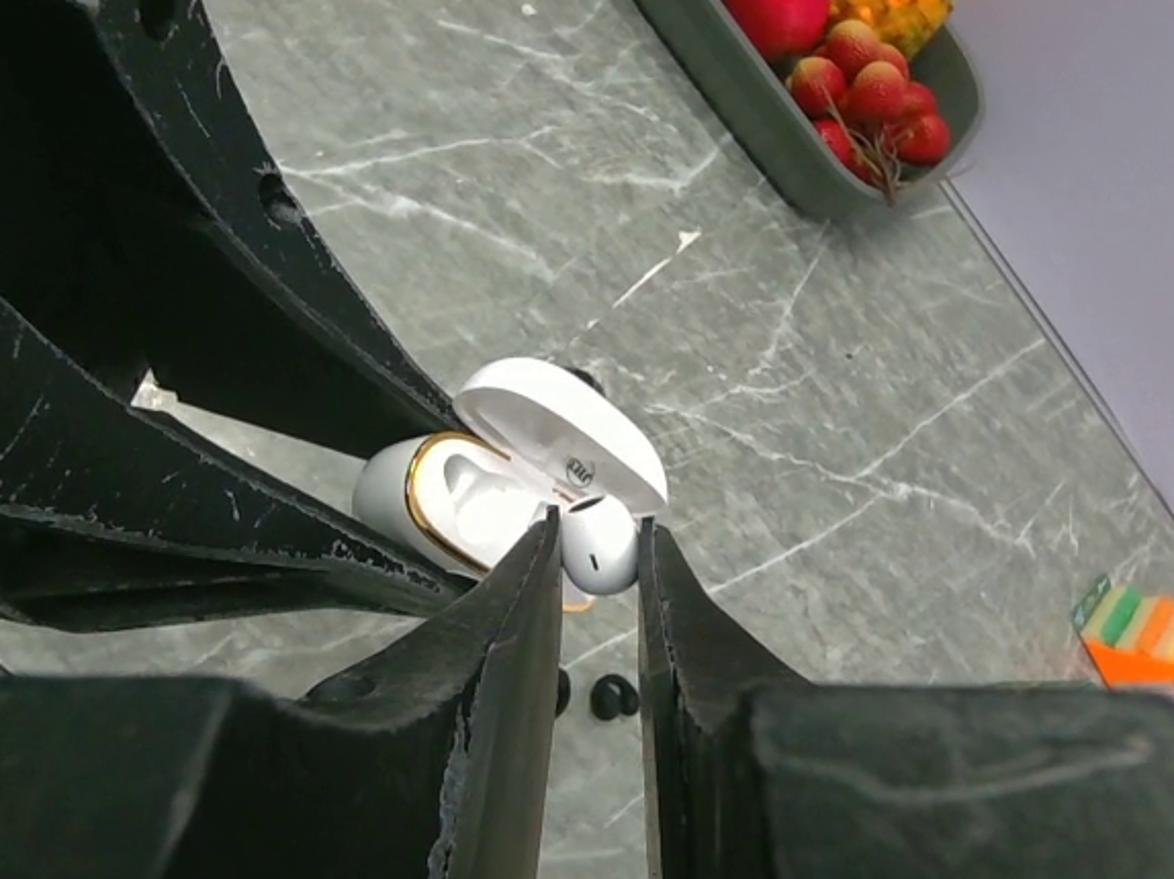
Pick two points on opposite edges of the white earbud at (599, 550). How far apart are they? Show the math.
True size ≈ 1.8 cm
Edges: (599, 497), (599, 595)
Apparent size = 595 - 497 = 98 px
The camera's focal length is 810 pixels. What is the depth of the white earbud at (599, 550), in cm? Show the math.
Depth = focal length · true size / apparent size = 810 · 1.8 / 98 = 14.9 cm
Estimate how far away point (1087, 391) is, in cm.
74.5
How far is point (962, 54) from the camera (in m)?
0.66
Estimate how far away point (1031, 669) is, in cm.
59.3
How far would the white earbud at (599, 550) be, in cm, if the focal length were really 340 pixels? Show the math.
Depth = focal length · true size / apparent size = 340 · 1.8 / 98 = 6.2 cm
